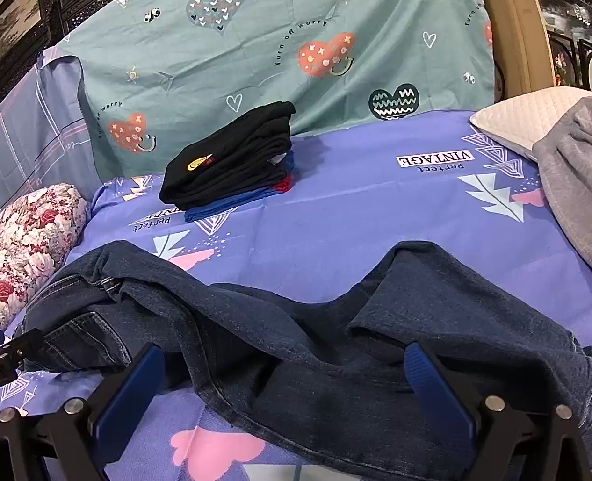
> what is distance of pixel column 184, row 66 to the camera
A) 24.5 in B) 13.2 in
A)
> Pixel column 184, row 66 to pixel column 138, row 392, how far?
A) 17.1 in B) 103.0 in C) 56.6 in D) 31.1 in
D)
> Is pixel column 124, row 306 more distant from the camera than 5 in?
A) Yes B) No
A)
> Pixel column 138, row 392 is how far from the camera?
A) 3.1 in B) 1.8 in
A)
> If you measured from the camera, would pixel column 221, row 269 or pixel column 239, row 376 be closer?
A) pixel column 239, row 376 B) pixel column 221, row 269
A)
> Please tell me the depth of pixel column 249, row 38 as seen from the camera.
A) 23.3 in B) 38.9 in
A)
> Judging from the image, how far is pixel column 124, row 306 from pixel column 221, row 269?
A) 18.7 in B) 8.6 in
B)
